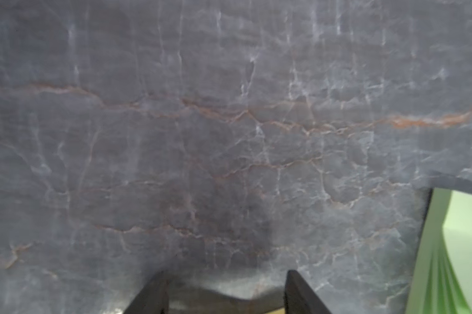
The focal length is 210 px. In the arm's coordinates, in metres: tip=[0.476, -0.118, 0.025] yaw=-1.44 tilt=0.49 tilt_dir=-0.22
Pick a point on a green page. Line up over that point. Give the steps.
Green page: pixel (441, 194)
Where the gripper would land: (219, 275)
Gap right in the image ≈ 0.120 m
Gap up in the image ≈ 0.035 m
Image right, in the arm's axes = (cos(yaw), sin(yaw)) = (cos(-1.44), sin(-1.44)) = (0.130, -0.991)
Image up, in the arm's axes = (-sin(yaw), cos(yaw)) = (0.991, 0.130)
Move = gap right · image right + gap up · image up = 0.120 · (0.130, -0.991) + 0.035 · (0.991, 0.130) = (0.050, -0.114) m
Goal = tip + move = (0.476, -0.118) + (0.050, -0.114) = (0.526, -0.232) m
Distance to move = √(0.050² + (-0.114)²) = 0.124 m
Lined up before the move (within 0.02 m)? 0.124 ≥ 0.02, so no
